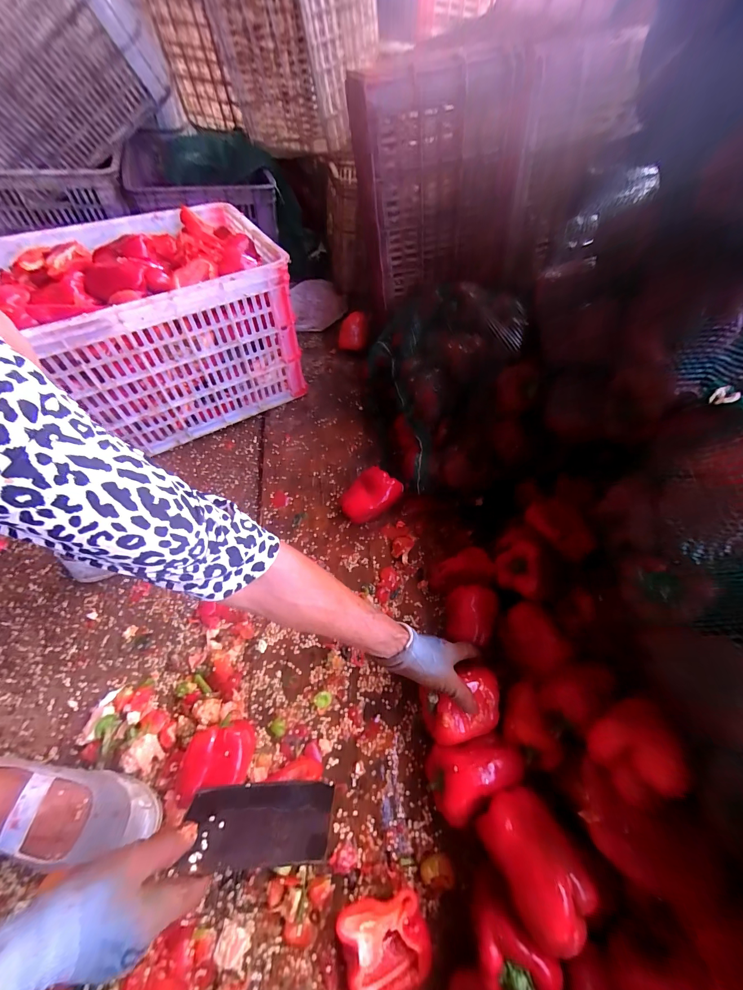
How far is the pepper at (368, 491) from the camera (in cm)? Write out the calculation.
Opposite edges: (388, 474), (349, 520)
Actual size ≈ 11.3 cm
Apparent size = √((388 − 349)² + (520 − 474)²) = 60 px
Focal length ≈ 340 px
Distance from the camera = focal length × actual size ÷ apparent size = 340 × 11.3 ÷ 60 = 64.0 cm
